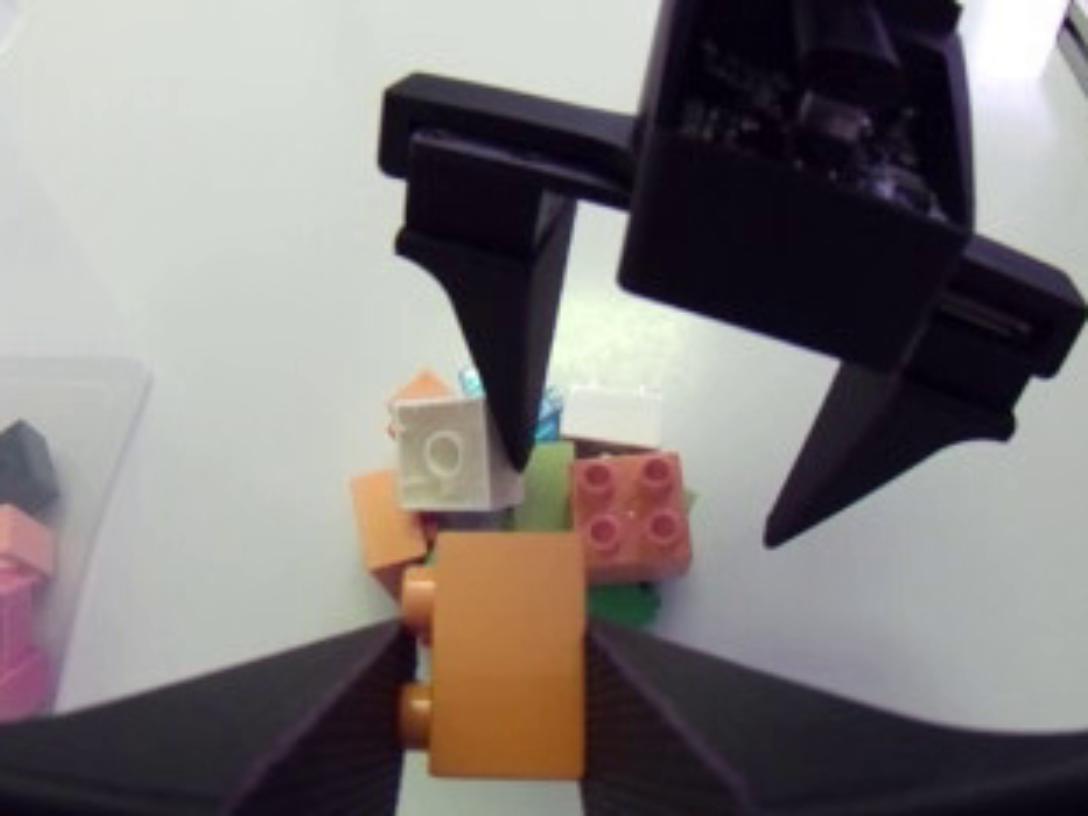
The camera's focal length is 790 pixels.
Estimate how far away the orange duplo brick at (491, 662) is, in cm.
10.2
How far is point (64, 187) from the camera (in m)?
0.389
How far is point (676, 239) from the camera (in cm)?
9.8
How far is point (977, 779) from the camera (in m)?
0.037
